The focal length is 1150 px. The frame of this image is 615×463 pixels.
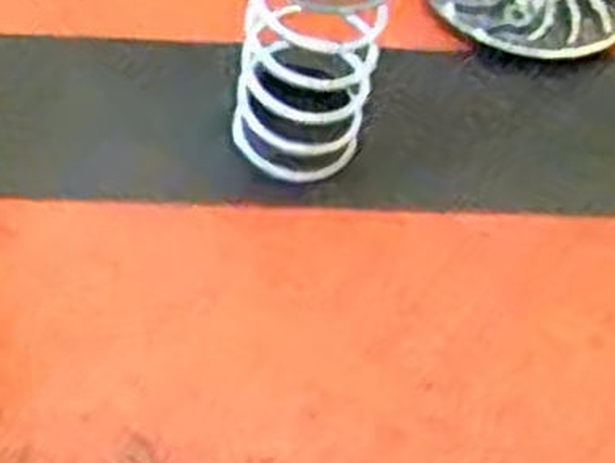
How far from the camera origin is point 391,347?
19.73 inches

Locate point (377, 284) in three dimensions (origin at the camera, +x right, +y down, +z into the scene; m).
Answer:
(0.030, 0.023, 0.516)

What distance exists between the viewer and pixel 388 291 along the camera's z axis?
0.51 m

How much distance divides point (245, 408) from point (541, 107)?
237mm

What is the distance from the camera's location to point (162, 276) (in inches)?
19.71

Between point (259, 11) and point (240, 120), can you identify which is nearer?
point (259, 11)

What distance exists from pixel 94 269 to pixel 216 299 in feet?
0.18

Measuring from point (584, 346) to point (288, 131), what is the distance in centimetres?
15.6

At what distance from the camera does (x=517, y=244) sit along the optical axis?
0.53 metres

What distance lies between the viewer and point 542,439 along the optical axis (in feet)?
1.60

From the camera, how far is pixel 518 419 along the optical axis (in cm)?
49.1

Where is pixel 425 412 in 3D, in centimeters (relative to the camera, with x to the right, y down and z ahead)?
(4.8, 7.4, 48.8)

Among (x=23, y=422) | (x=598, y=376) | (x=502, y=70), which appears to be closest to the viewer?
(x=23, y=422)

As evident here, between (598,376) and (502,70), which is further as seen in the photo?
(502,70)

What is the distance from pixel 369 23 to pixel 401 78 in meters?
0.13

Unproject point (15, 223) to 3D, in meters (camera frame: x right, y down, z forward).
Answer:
(-0.129, -0.003, 0.501)

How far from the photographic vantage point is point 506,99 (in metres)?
0.61

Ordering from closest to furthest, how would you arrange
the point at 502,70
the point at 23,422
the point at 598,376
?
the point at 23,422, the point at 598,376, the point at 502,70

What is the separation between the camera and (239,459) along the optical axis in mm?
462

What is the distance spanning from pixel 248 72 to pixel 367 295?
0.362 ft

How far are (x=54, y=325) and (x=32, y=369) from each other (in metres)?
0.02

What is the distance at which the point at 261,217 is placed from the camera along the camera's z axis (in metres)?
0.53
